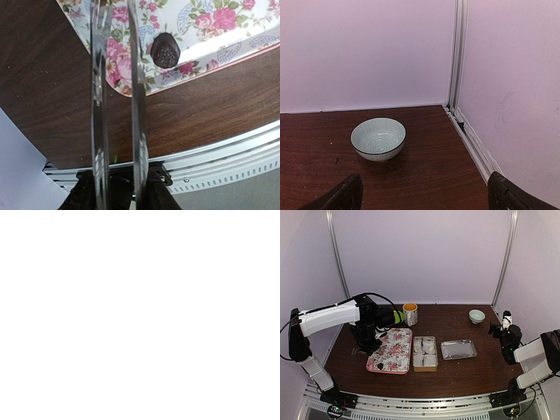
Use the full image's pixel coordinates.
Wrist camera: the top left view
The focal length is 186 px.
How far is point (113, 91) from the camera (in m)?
0.236
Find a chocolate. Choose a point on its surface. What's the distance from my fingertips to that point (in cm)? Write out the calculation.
Where the fingertips would meet: at (120, 178), depth ≈ 9.3 cm
Chocolate: at (164, 51), depth ≈ 16.9 cm
Forward = object depth − fingertip depth = 16.9 − 9.3 = 7.6 cm
Right of the fingertips ≈ 4.3 cm
Down from the fingertips ≈ -8.2 cm
Total distance = √(forward² + right² + down²) = √(7.6² + 4.3² + (-8.2)²) = 12.0 cm
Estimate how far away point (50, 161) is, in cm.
38.5
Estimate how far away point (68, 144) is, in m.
0.325
